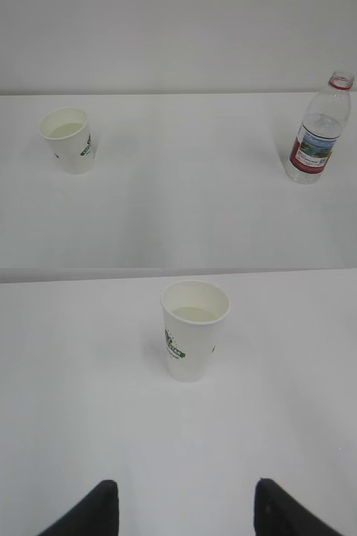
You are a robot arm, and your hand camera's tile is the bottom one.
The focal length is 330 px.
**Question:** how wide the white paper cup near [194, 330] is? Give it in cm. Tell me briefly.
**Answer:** The width of the white paper cup near [194, 330] is 7.0 centimetres.

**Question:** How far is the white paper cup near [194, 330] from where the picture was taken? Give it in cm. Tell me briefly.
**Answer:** The white paper cup near [194, 330] lies at roughly 38.3 centimetres from the camera.

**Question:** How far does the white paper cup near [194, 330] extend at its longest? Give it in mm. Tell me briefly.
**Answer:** Lengthwise, the white paper cup near [194, 330] comes in at around 126 millimetres.

